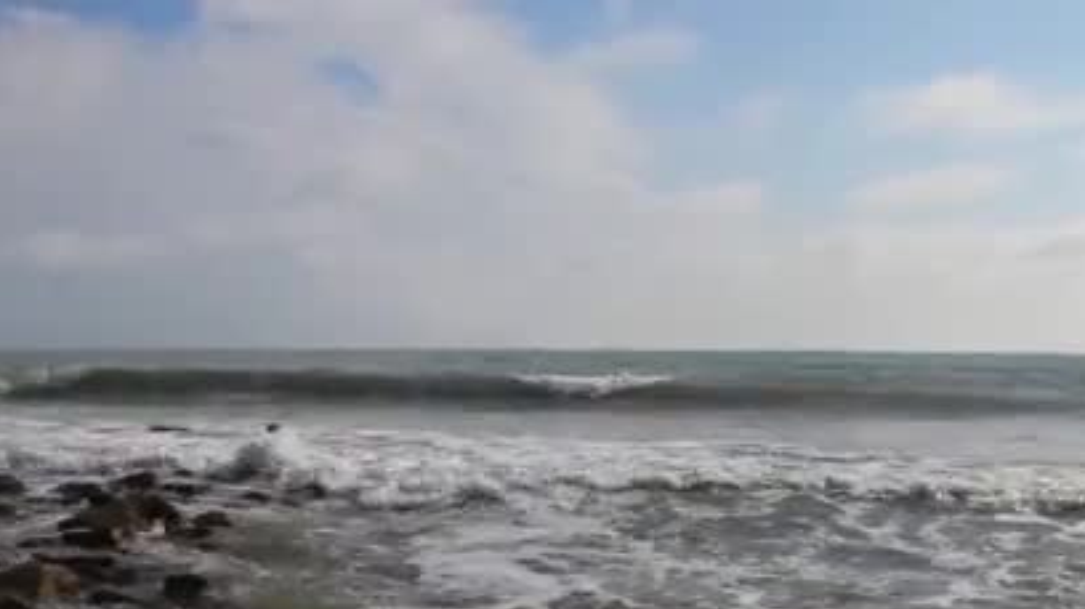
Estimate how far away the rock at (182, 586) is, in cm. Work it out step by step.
Edge pixels: (161, 590), (211, 587)
Real size ≈ 35.6 cm
Apparent size = √((211 - 161)² + (590 - 587)²) = 50 px
Focal length ≈ 1190 px
Depth = focal length · real size / apparent size = 1190 · 35.6 / 50 = 847.3 cm
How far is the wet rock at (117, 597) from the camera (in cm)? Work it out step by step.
Edge pixels: (87, 598), (139, 598)
Real size ≈ 36.1 cm
Apparent size = 139 - 87 = 52 px
Depth = focal length · real size / apparent size = 1190 · 36.1 / 52 = 826.1 cm
